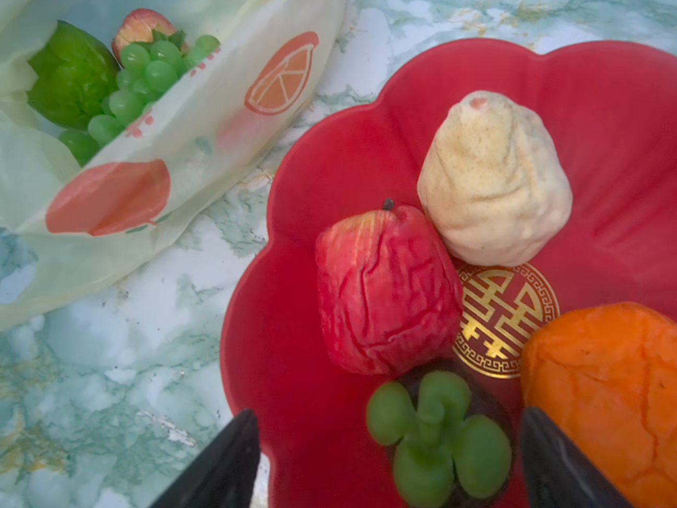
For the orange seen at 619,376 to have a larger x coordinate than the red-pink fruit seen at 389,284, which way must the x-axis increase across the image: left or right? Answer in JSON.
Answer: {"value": "right"}
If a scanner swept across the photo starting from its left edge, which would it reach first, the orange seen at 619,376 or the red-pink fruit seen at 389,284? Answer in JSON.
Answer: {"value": "the red-pink fruit"}
